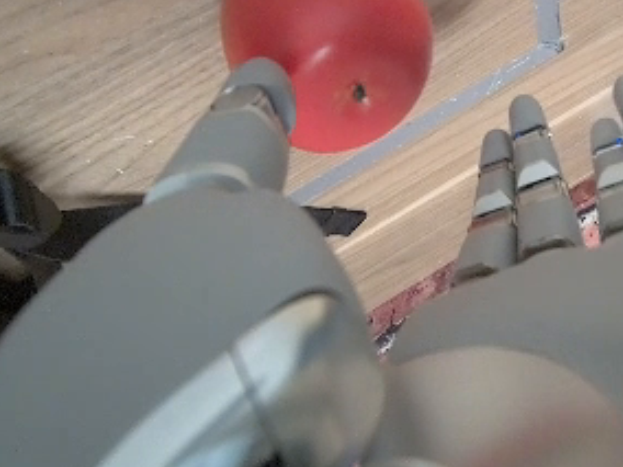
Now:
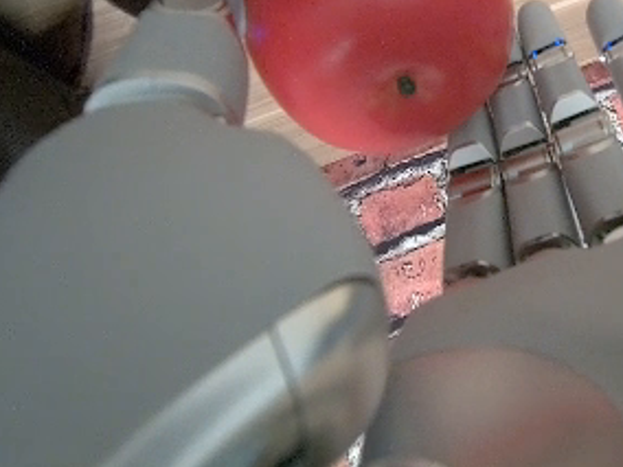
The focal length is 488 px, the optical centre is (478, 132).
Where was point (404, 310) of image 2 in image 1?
out of view
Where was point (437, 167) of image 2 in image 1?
hidden
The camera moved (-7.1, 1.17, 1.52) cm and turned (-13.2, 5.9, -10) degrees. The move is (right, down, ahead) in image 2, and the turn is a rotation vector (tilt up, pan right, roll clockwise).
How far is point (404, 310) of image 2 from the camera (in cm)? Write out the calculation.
Same point in image 1: out of view, so can't triangulate
Depth ~ 49.0 cm
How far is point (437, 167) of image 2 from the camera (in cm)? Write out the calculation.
Same point in image 1: hidden, so can't triangulate
Depth ~ 53.2 cm
